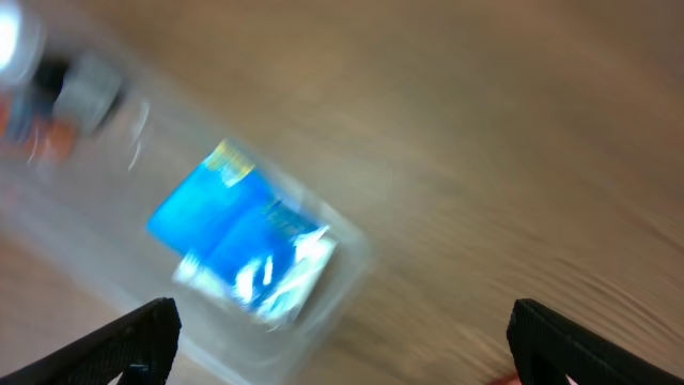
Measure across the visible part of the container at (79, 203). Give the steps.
Physical span ≈ 20.6 cm
Edges: (89, 290), (211, 118)
Span in pixels = sqrt((211 - 89)^2 + (290 - 118)^2) = 211 px
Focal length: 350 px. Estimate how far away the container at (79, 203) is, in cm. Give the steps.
Distance from the camera = focal length * physical span / span in pixels = 350 * 20.6 / 211 = 34.2 cm
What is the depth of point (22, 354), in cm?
32.1
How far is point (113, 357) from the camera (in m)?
0.070
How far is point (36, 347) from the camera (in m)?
0.323
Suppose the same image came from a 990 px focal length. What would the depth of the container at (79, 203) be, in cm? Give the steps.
Distance from the camera = focal length * physical span / span in pixels = 990 * 20.6 / 211 = 96.7 cm
